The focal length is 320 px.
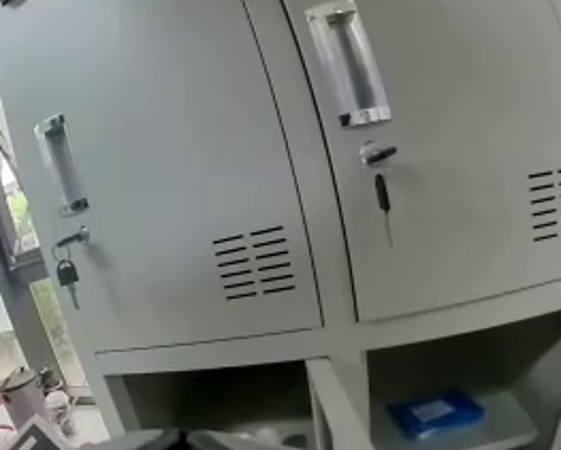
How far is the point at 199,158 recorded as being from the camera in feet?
0.94

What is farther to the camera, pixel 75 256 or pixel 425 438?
pixel 425 438

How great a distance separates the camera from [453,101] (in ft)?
0.90

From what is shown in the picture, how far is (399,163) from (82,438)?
1343 millimetres

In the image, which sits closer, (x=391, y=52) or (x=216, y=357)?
(x=391, y=52)

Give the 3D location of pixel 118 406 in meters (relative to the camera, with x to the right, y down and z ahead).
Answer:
(-0.193, 0.229, 0.328)

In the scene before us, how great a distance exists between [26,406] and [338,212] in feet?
4.47

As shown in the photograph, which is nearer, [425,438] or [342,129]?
[342,129]

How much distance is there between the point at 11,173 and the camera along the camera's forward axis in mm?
1070

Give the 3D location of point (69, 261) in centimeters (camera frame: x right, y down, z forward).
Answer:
(-21.0, 3.2, 27.6)

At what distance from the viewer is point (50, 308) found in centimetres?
113.9

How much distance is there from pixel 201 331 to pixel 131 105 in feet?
0.78

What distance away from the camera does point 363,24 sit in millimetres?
268

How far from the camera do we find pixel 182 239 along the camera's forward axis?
29.7 centimetres

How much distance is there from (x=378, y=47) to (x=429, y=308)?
226 millimetres

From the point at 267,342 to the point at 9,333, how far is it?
1638 millimetres

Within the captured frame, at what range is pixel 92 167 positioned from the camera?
290 mm

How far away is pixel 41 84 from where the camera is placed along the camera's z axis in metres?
0.28

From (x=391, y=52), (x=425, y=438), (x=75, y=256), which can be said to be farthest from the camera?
(x=425, y=438)

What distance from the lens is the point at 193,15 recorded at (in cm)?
27.3

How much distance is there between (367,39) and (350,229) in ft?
0.53

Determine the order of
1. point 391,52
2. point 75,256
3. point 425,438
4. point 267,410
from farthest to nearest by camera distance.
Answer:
1. point 267,410
2. point 425,438
3. point 75,256
4. point 391,52

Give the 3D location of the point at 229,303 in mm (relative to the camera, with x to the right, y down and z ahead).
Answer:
(-47, 76, 303)
